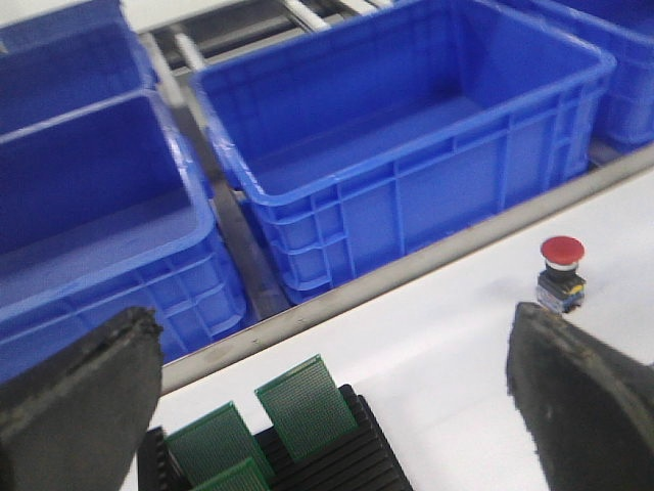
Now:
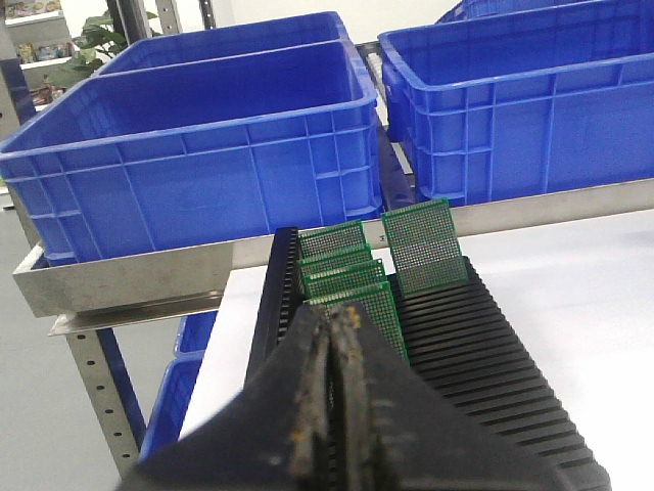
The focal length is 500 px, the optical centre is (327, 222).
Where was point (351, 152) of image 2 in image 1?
[199, 278]
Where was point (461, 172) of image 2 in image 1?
[321, 259]
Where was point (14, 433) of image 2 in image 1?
out of view
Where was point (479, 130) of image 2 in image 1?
[330, 217]
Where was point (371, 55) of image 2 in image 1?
[179, 37]
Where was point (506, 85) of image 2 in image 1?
[348, 181]
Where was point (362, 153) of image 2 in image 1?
[212, 276]
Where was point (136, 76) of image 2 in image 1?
out of view
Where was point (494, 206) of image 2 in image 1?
[359, 282]
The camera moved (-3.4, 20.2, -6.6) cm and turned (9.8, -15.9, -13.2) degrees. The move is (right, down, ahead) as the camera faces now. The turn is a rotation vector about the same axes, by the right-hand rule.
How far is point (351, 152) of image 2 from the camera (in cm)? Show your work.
Match in image 1: (199, 278)
Lens distortion: small
Without the rotation = (199, 278) rotated by (-9.8, 15.9, 13.2) degrees = (319, 348)
Parallax in y = 348 - 152 = 196 px
Pixels from centre = 348 - 222 = 126 px
Depth = (focal length * move down - pixels from centre * move ahead) / parallax = (500 * 20.2 - 126 * (-6.6)) / 196 = (10100 - (-831.6)) / 196 = 10931.6 / 196 = 55.8 cm
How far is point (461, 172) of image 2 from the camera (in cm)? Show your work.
Match in image 1: (321, 259)
Lens distortion: small
Without the rotation = (321, 259) rotated by (-9.8, 15.9, 13.2) degrees = (445, 364)
Parallax in y = 364 - 172 = 192 px
Pixels from centre = 364 - 222 = 142 px
Depth = (focal length * move down - pixels from centre * move ahead) / parallax = (500 * 20.2 - 142 * (-6.6)) / 192 = (10100 - (-937.2)) / 192 = 11037.2 / 192 = 57.5 cm
